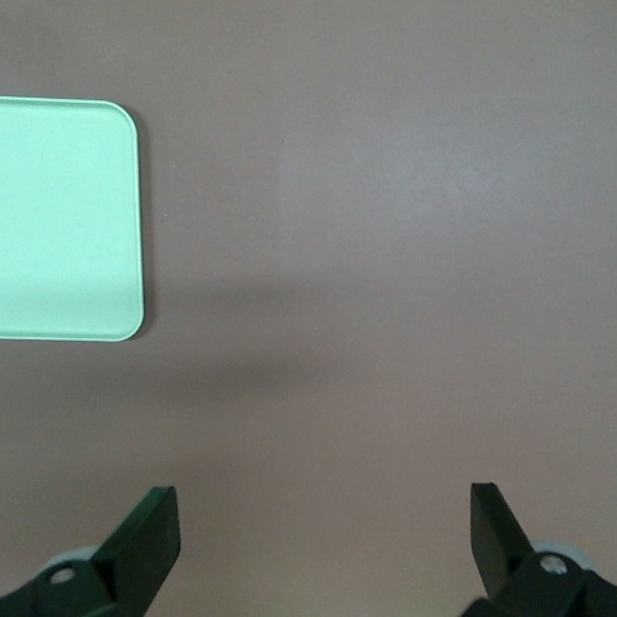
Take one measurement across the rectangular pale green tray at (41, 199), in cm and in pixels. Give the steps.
Actual size ≈ 26.7 cm
Opposite edges: (43, 99), (43, 338)
Size in pixels = 338 - 99 = 239 px
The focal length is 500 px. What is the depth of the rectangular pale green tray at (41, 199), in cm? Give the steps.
Distance from the camera = focal length * actual size / size in pixels = 500 * 26.7 / 239 = 55.9 cm
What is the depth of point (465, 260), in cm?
57.9
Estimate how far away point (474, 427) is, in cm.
61.2
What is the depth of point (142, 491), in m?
0.612
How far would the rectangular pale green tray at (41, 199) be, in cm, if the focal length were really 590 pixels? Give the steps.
Distance from the camera = focal length * actual size / size in pixels = 590 * 26.7 / 239 = 65.9 cm
